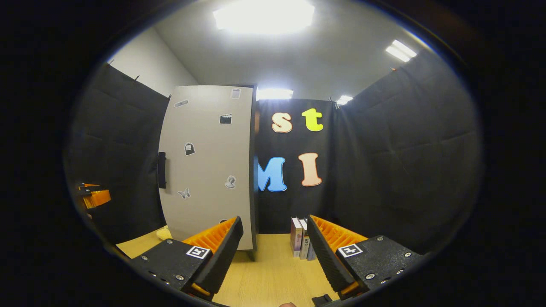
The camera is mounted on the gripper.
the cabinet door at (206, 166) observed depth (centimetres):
48.0
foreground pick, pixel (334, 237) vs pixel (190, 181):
pixel (334, 237)
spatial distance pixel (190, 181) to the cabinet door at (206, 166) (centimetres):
10.1
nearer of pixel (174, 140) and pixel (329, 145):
pixel (174, 140)
